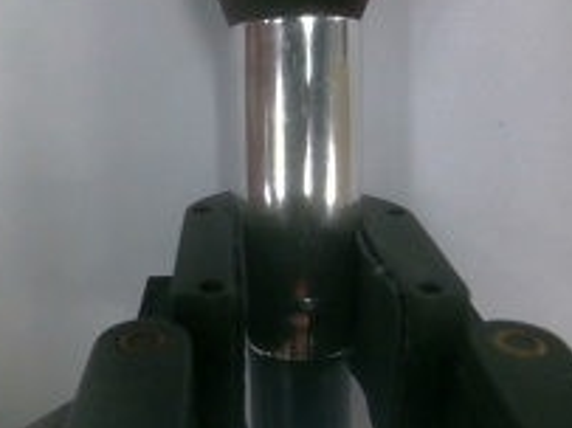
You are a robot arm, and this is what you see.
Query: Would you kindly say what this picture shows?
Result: It shows a dark gripper around a cylindrical object with a shiny silver section, against a plain pale background.
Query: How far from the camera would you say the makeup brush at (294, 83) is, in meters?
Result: The distance between the camera and the makeup brush at (294, 83) comes out to 0.075 m.
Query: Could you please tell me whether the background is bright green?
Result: No, it's pale grey.
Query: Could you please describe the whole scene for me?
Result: Two dark gripper fingers reach up from the bottom of the picture, on either side of an upright cylindrical object. The object has a shiny silver metal section with a dark part at the top edge and a darker section below. Behind it is a plain, pale grey surface.
